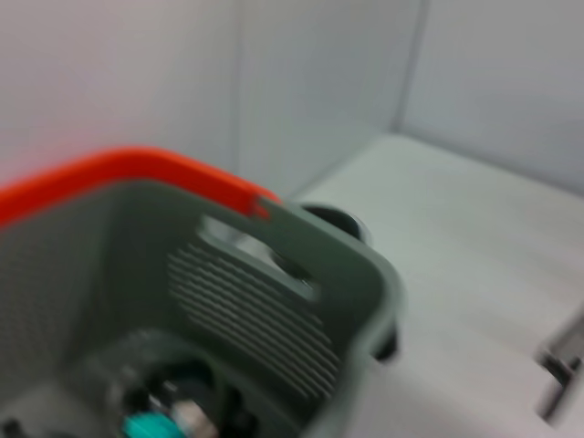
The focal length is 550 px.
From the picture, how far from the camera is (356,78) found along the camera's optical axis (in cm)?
70.8

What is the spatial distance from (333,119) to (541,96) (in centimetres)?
28.3

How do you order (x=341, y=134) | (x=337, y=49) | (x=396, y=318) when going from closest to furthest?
(x=396, y=318) → (x=337, y=49) → (x=341, y=134)

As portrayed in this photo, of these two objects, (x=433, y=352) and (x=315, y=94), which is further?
(x=315, y=94)

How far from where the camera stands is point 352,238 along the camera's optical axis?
34.6cm

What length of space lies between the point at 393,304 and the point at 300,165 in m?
0.407

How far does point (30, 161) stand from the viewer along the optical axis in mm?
381

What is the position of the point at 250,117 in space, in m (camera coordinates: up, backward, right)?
(0.107, -0.562, -0.036)

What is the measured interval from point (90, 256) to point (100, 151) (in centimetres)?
8.2

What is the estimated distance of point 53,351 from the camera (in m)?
0.448

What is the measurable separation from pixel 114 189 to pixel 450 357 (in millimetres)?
333

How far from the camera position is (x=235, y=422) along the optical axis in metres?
0.415

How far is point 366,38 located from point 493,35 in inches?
7.24

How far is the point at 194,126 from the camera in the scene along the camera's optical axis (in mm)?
500

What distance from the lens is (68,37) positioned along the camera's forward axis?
1.202 ft

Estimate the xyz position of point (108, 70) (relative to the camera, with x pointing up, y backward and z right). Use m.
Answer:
(0.109, -0.402, -0.127)

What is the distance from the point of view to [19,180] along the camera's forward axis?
38.0cm

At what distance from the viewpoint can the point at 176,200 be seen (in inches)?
16.47

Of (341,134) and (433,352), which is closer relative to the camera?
(433,352)

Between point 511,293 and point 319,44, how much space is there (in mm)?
337

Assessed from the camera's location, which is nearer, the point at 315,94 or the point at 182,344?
the point at 182,344

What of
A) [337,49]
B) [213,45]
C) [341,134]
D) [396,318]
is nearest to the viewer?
[396,318]

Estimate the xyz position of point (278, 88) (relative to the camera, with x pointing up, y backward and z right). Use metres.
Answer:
(0.141, -0.581, -0.007)
